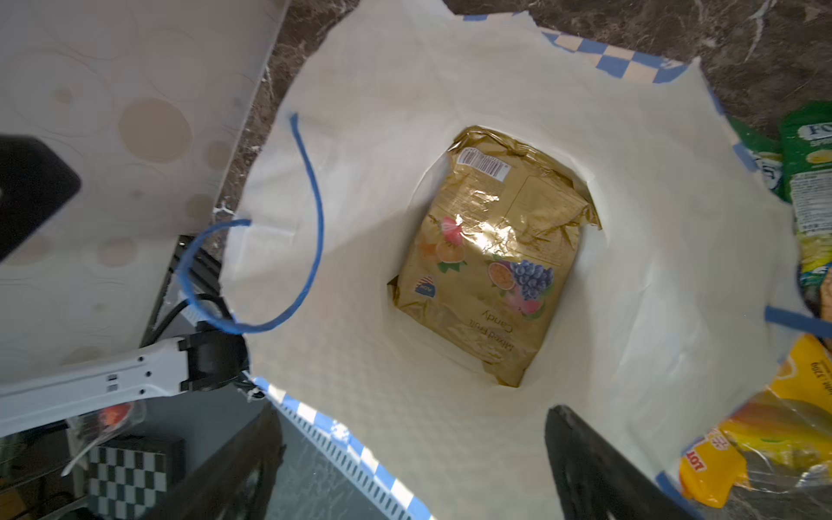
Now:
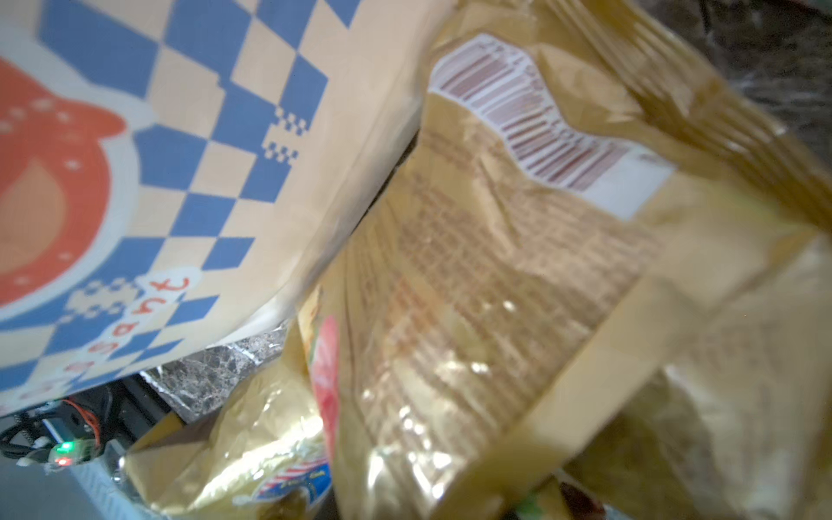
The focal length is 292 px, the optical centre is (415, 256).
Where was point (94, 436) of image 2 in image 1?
hidden
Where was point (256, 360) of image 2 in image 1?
hidden
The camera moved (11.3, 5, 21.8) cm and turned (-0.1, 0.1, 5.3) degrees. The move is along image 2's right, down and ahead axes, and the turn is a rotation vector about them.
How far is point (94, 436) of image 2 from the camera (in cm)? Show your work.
Match in image 1: hidden, so can't triangulate
Estimated depth ~ 26.2 cm
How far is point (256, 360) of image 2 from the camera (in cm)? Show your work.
Match in image 1: hidden, so can't triangulate
Estimated depth ~ 21.4 cm
